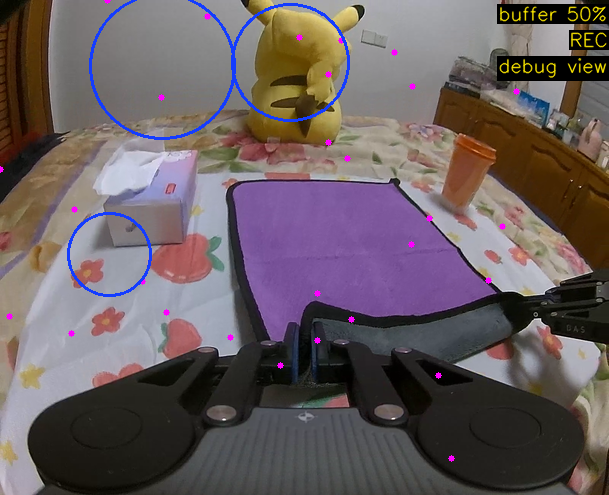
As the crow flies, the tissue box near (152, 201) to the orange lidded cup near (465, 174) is 18.4 in.
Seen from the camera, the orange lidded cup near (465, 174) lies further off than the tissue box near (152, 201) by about 6.5 in.
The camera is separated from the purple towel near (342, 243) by 12.8 in.
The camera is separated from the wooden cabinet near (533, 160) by 40.9 in.
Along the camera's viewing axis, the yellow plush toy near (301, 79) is 22.0 in out.
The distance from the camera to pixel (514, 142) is 44.4 in.
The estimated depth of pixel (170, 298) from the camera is 9.1 in.
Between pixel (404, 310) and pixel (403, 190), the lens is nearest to pixel (404, 310).
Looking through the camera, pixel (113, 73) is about 40.3 in away.
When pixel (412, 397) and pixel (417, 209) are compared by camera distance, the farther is pixel (417, 209).
